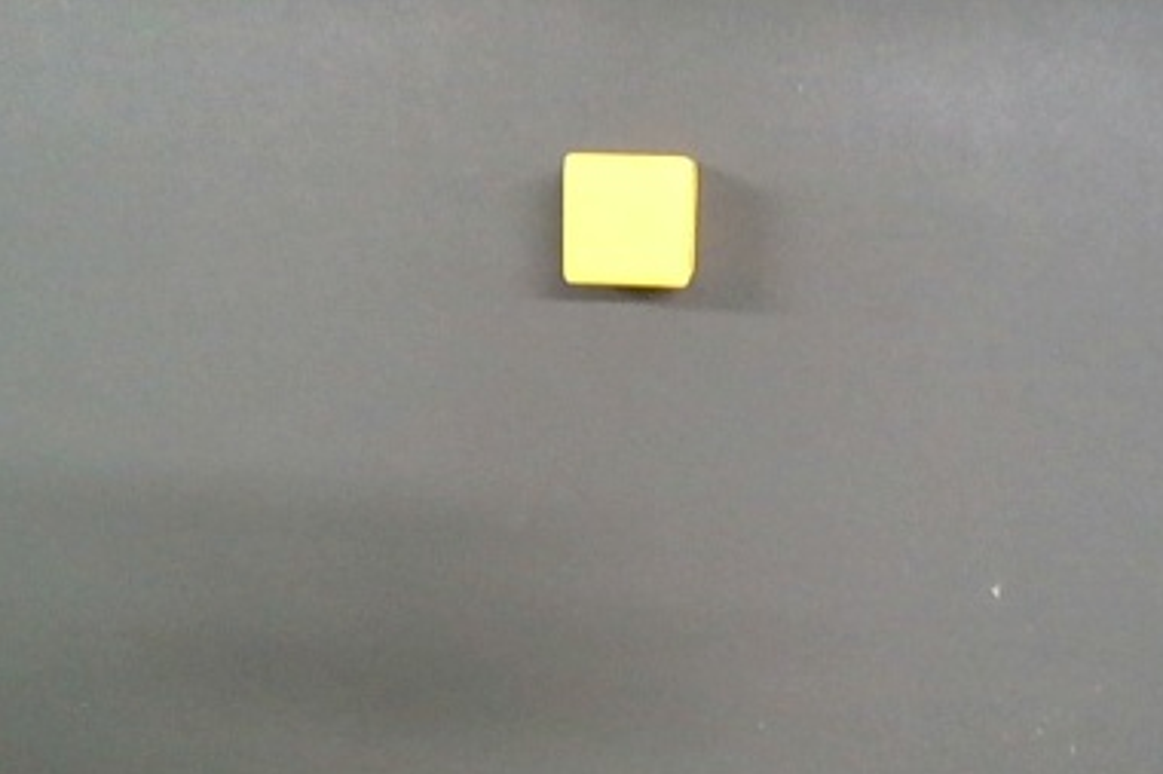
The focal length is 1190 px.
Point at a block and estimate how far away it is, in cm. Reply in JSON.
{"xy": [628, 200], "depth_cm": 46.2}
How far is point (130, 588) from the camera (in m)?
0.559
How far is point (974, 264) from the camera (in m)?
0.511
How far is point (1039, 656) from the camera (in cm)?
54.4
